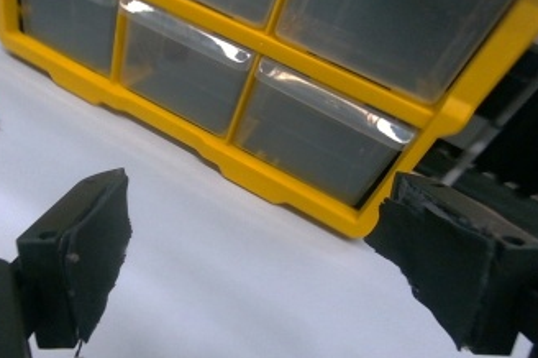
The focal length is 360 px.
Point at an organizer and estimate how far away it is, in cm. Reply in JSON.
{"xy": [309, 81], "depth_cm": 24.3}
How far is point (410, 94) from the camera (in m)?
0.222
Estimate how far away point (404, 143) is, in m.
0.231
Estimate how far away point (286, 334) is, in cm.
21.2
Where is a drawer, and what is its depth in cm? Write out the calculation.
Position in the image: (322, 137)
Edge pixels: (250, 101), (385, 169)
Size in pixels = sqrt((385 - 250)**2 + (169 - 101)**2) = 151 px
Physical size ~ 11.0 cm
Depth = focal length * physical size / size in pixels = 360 * 11.0 / 151 = 26.2 cm
